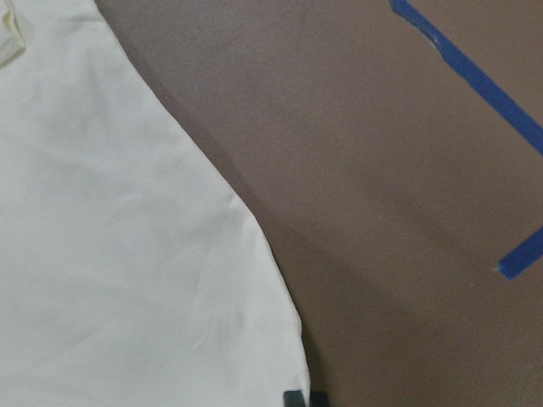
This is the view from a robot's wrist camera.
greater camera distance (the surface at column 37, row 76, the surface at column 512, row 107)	the surface at column 37, row 76
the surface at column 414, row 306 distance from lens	193 millimetres
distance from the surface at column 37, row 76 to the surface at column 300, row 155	179 millimetres
